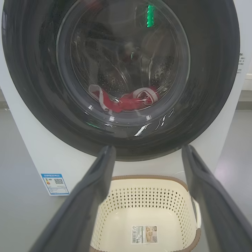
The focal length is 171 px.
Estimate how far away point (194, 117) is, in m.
0.426
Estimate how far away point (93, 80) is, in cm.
49.9
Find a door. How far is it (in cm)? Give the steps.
Pixel: (29, 87)
Opposite edges: (12, 80), (233, 80)
Size in the image = 233 - 12 = 221 px
Actual size ≈ 48.3 cm
Depth = focal length * actual size / size in the image = 171 * 48.3 / 221 = 37.4 cm
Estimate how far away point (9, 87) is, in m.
0.396
